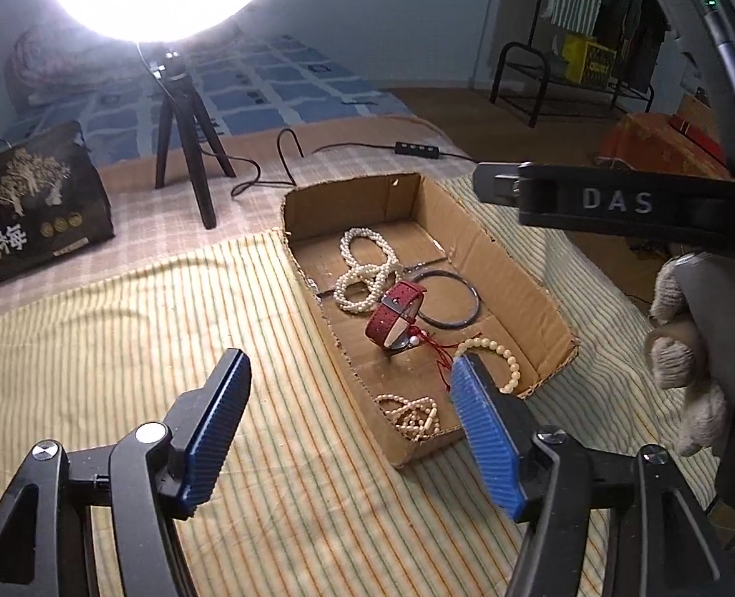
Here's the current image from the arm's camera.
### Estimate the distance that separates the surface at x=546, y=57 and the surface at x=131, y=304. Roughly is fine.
194 cm

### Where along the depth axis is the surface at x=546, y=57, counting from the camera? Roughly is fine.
144 cm

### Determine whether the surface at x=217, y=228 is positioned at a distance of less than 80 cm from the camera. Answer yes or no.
yes

